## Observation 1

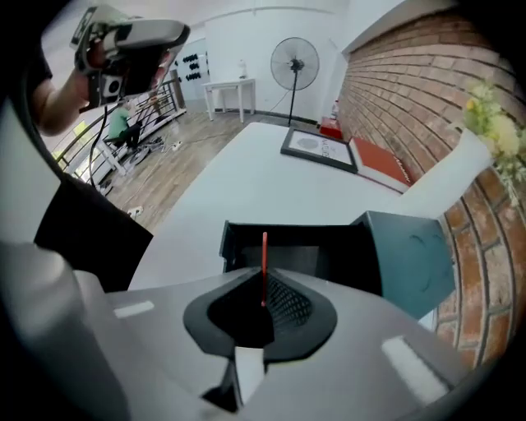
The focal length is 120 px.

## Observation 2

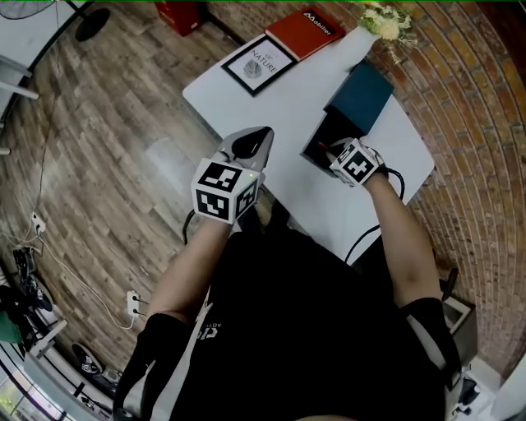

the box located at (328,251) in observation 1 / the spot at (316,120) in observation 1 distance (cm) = 280
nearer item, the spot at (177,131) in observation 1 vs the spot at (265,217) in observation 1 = spot at (265,217) in observation 1
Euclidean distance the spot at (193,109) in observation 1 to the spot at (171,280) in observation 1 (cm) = 417
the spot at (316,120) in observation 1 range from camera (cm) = 210
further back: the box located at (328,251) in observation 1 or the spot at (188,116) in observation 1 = spot at (188,116) in observation 1
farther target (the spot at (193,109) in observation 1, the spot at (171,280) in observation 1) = spot at (193,109) in observation 1
